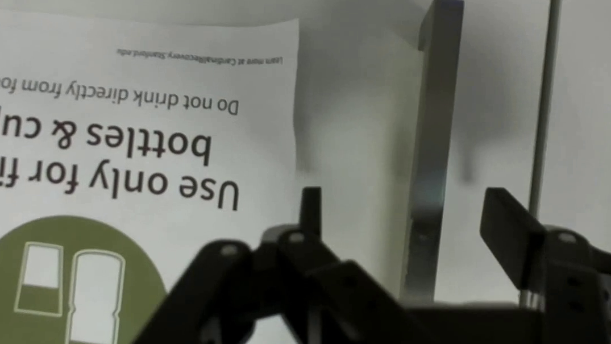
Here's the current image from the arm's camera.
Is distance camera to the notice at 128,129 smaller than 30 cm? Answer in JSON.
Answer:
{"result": true}
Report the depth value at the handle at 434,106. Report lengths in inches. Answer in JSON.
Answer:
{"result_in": 6.6}
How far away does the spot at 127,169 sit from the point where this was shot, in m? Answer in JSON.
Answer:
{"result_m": 0.198}
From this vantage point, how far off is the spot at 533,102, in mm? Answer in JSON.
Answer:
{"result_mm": 186}
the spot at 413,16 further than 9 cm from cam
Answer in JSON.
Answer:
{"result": true}
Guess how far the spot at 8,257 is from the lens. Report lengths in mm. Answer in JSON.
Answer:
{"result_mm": 201}
